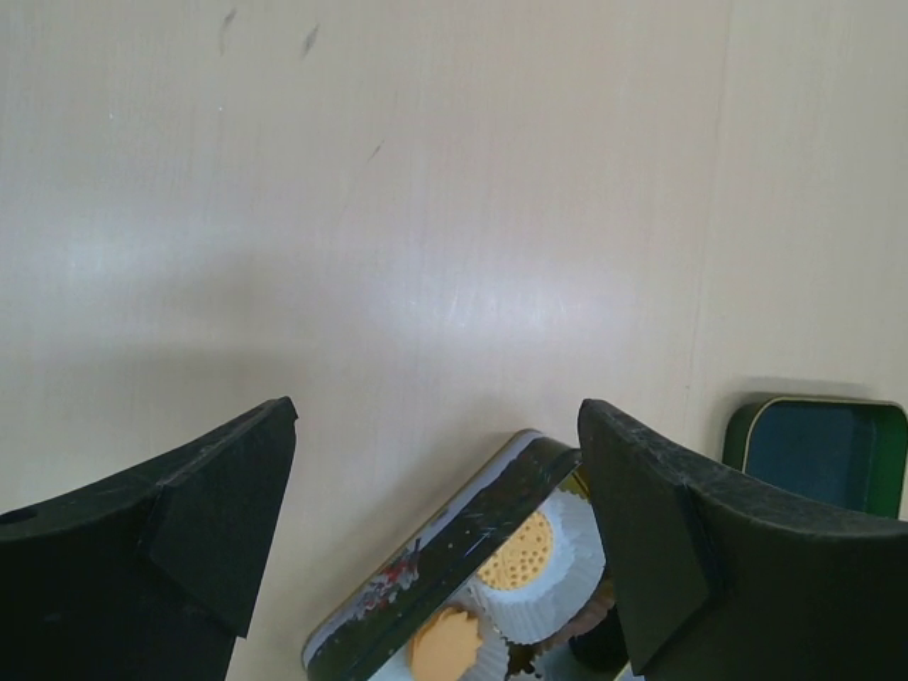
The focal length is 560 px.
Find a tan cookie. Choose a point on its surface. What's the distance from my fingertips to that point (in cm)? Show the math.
Where the fingertips would meet: pixel (436, 409), depth: about 14.9 cm
Tan cookie: pixel (525, 554), depth: about 29.6 cm
Ahead = object depth - fingertip depth = 29.6 - 14.9 = 14.7 cm
Right of the fingertips: about 4.2 cm
Down from the fingertips: about 9.4 cm
Total distance = sqrt(ahead^2 + right^2 + down^2) = sqrt(14.7^2 + 4.2^2 + 9.4^2) = 17.9 cm
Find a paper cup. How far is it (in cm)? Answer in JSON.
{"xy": [528, 613], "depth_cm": 30.4}
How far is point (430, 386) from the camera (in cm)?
28.2
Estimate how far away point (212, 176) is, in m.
0.234
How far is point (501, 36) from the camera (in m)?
0.281
